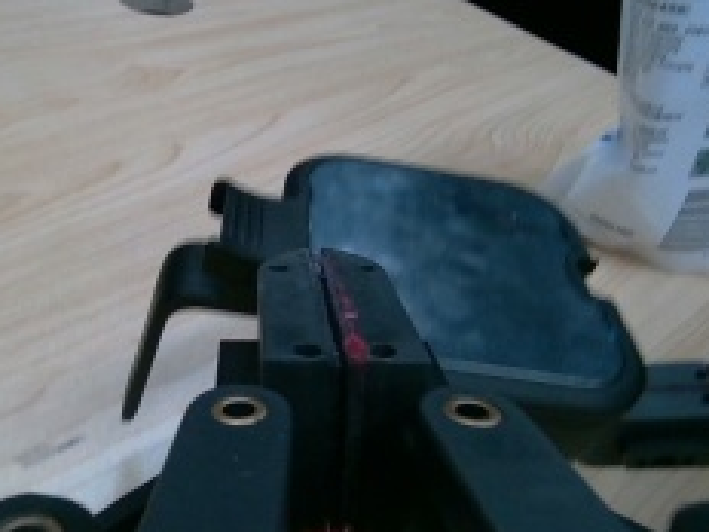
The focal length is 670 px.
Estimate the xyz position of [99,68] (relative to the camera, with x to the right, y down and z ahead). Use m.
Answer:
(-0.138, -0.107, 0.344)

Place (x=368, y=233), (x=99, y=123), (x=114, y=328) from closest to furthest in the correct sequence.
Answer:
(x=368, y=233), (x=114, y=328), (x=99, y=123)

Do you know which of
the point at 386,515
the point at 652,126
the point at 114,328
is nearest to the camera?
the point at 386,515

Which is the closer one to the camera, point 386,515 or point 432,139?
point 386,515

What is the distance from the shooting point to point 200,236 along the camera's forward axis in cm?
26.5

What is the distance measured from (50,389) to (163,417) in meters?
0.036

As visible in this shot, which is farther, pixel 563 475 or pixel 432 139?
pixel 432 139

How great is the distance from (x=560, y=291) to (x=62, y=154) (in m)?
0.226

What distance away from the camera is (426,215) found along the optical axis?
0.541 ft

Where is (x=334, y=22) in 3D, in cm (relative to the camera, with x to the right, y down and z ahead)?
(-1.5, -17.0, 46.8)

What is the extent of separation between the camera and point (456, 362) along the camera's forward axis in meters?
0.116

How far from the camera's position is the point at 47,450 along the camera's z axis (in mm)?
180

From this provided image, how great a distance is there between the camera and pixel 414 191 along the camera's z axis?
17.1cm

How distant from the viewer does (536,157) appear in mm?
389

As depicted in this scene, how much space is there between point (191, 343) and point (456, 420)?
0.165 m

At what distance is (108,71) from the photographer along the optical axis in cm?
34.4

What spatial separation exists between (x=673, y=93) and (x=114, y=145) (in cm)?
23.3

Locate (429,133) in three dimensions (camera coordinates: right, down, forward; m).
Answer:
(0.040, -0.074, 0.379)

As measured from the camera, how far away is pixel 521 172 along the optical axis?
14.62 inches

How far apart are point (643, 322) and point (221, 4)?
32.8 centimetres

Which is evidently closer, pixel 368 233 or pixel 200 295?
pixel 200 295

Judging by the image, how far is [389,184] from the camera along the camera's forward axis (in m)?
0.172

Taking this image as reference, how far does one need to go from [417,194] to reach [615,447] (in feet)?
0.269
